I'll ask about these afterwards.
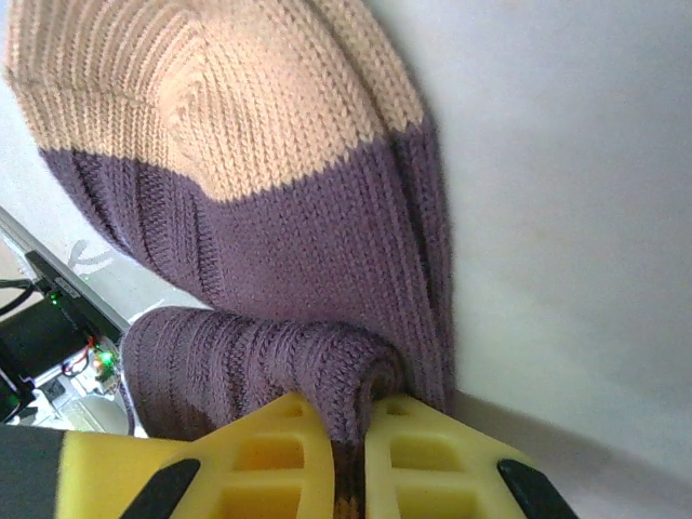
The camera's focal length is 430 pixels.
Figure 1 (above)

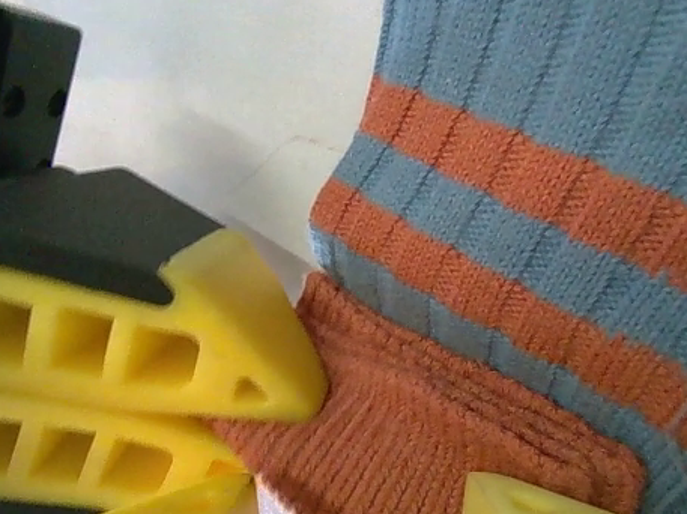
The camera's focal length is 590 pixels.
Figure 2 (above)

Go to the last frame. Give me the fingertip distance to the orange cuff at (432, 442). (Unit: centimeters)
1.5 cm
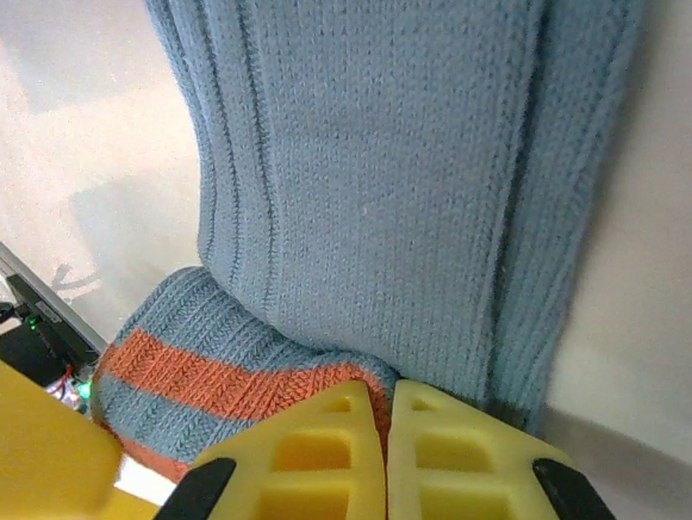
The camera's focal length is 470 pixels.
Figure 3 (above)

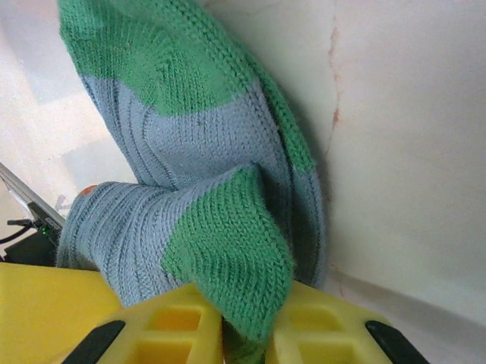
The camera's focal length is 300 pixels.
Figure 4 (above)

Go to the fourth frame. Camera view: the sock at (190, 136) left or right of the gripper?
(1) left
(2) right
(1) left
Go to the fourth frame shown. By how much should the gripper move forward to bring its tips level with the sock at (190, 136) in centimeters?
1.7 cm
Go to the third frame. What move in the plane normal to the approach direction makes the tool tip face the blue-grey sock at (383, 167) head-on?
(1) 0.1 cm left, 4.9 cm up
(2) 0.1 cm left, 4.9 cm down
(1) 0.1 cm left, 4.9 cm up
